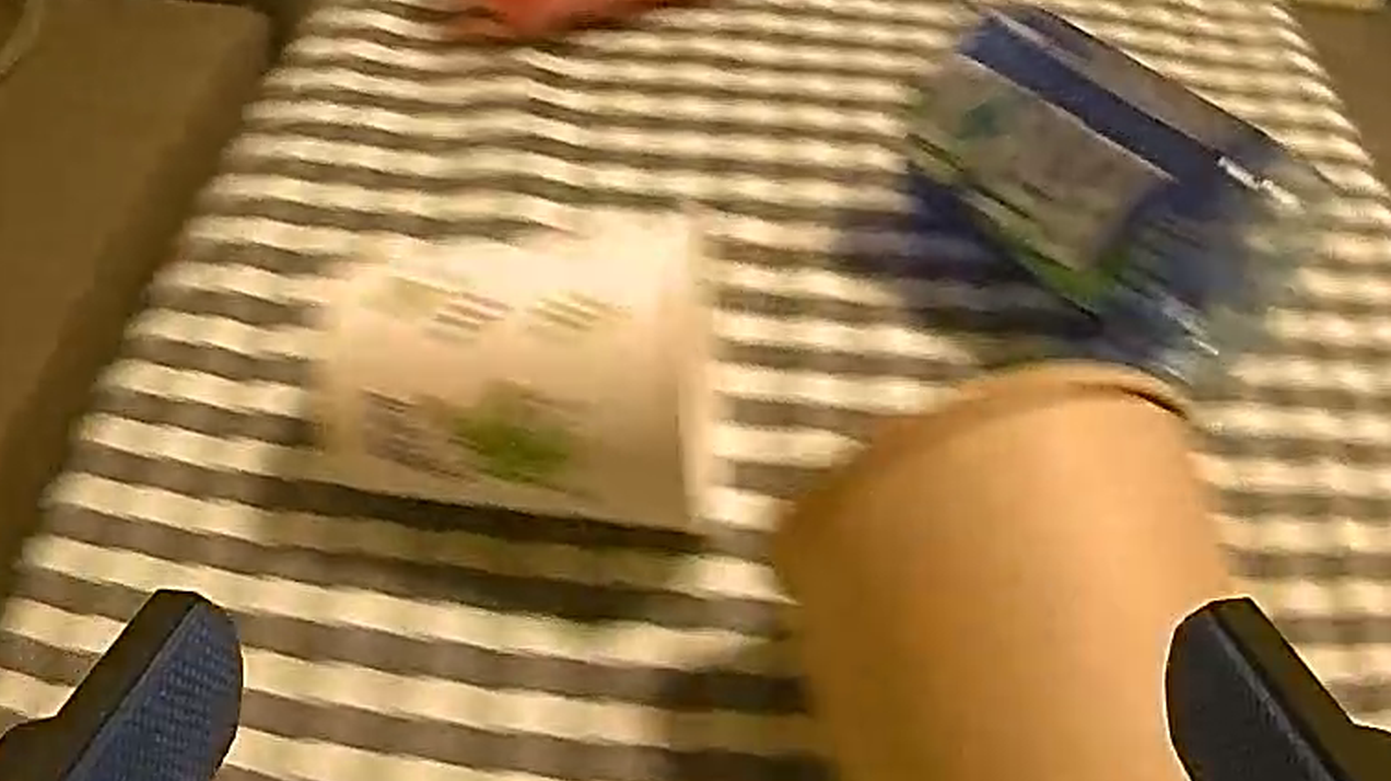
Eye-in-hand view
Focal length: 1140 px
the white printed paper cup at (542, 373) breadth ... 5 cm
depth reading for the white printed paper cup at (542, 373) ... 22 cm
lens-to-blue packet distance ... 26 cm
